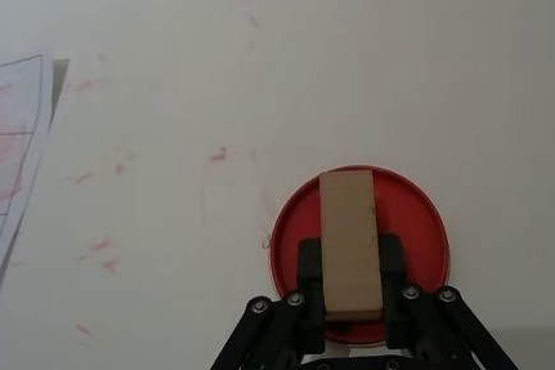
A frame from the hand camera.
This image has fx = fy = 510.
For my lab report, what is the width of the stamp at (348, 209)?

18 mm

Can you tell how far the bare white table at (542, 48) is from the camera?

241 mm

Roughly how far is the bare white table at (542, 48) from the stamp at (348, 209) in the actual scene?

135 mm

What's the end-to-end length of the stamp at (348, 209)?

49 mm

